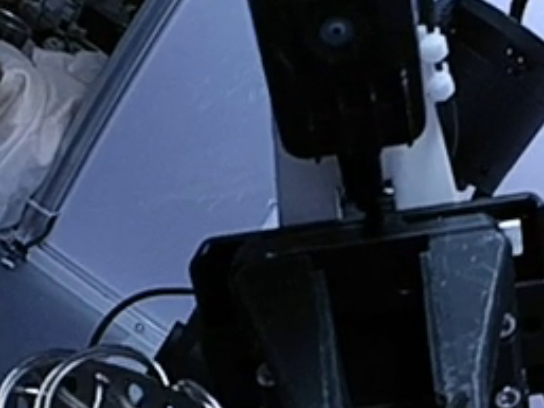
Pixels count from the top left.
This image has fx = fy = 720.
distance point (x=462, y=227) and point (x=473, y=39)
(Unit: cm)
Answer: Approximately 9.4 centimeters.
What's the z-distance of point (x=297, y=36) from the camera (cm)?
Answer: Approximately 15.2 centimeters.
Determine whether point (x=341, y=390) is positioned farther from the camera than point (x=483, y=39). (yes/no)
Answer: No.
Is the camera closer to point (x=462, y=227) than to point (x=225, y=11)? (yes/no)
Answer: Yes.
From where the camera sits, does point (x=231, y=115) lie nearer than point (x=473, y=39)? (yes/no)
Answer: No.
